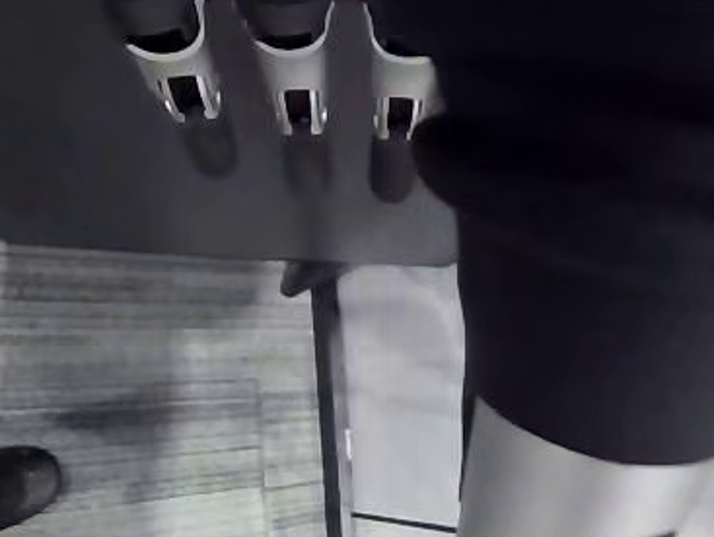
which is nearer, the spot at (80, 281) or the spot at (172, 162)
the spot at (172, 162)

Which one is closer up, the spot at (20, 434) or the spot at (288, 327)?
the spot at (20, 434)

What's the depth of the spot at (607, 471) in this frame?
6.7 cm

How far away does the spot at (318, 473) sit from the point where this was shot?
65.0 cm

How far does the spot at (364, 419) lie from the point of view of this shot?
62.3 cm

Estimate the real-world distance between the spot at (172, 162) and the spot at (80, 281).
41.9 cm

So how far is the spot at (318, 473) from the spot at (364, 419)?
8.7 cm

